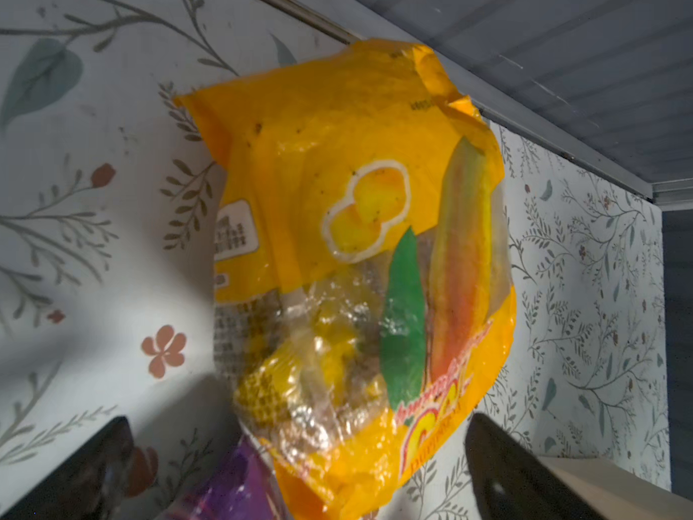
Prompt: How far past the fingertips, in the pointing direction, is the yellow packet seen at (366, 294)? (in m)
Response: approx. 0.025 metres

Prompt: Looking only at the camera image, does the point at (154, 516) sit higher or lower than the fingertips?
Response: lower

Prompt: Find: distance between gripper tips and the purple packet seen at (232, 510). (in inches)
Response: approx. 1.6 inches

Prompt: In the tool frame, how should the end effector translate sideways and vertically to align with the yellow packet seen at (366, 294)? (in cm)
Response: 2.2 centimetres to the right, then 2.7 centimetres up

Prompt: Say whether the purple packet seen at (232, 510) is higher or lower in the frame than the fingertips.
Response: lower

